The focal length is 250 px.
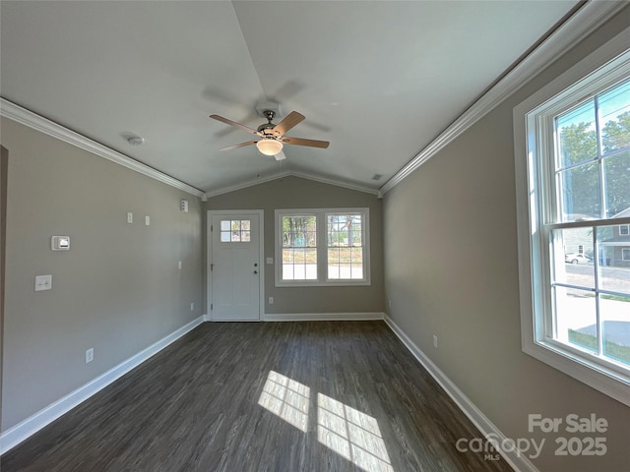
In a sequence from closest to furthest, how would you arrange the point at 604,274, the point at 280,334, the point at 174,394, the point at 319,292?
1. the point at 604,274
2. the point at 174,394
3. the point at 280,334
4. the point at 319,292

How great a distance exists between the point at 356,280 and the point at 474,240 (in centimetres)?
300

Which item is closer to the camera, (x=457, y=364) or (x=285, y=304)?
(x=457, y=364)

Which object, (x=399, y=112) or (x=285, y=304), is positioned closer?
(x=399, y=112)

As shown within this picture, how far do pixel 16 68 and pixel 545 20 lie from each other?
9.83 ft

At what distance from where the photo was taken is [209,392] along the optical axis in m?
2.49

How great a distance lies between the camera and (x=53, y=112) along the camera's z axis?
2.02 meters

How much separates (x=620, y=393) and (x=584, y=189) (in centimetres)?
93

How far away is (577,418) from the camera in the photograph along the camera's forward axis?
4.06 ft

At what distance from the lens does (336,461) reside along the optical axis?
1676 millimetres

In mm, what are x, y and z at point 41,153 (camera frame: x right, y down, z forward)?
(-2236, -673, 2078)

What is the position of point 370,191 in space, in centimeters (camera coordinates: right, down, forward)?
(107, -86, 490)

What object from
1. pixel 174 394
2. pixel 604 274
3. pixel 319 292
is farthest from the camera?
pixel 319 292

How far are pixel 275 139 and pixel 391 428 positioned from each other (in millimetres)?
2581

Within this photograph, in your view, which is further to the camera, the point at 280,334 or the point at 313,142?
the point at 280,334

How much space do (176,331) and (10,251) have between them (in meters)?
2.52

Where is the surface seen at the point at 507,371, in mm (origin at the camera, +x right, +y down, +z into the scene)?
(1278, 899, 1686)

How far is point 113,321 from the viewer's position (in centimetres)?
280

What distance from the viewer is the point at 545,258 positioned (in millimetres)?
1468

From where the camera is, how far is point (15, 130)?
1889mm

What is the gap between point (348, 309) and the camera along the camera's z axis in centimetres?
484

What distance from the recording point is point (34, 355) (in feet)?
6.57

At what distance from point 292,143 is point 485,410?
8.84 feet
